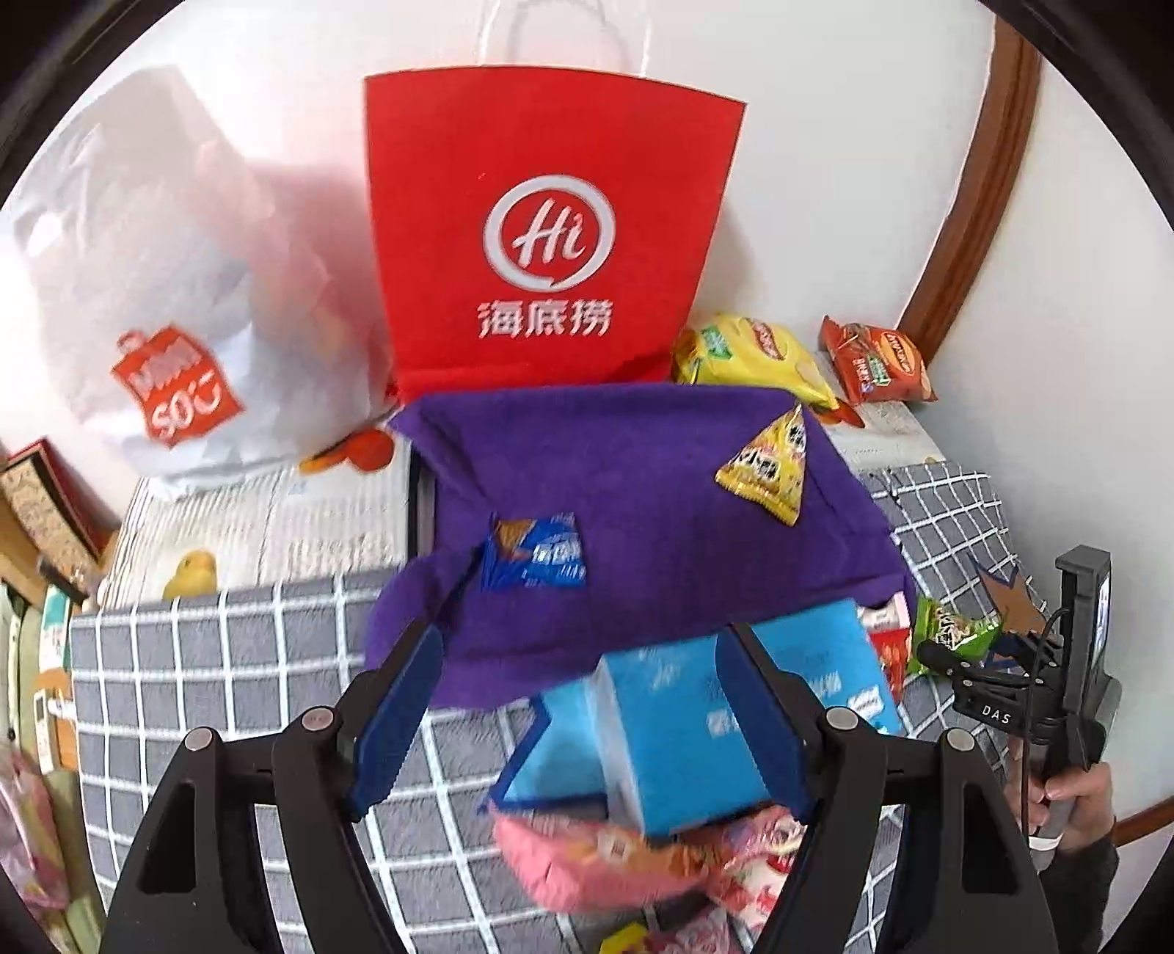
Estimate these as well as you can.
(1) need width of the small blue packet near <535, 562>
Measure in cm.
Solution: It measures about 4.2cm.
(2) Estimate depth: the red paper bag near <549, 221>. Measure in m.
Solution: I'd estimate 0.243m.
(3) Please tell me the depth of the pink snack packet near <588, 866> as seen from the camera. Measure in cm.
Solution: It's about 13.2cm away.
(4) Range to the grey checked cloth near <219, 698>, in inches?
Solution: Its depth is about 7.5in.
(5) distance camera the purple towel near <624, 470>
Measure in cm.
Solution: I'd estimate 33.4cm.
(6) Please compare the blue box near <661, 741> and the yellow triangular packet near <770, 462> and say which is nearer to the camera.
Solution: The blue box is closest.
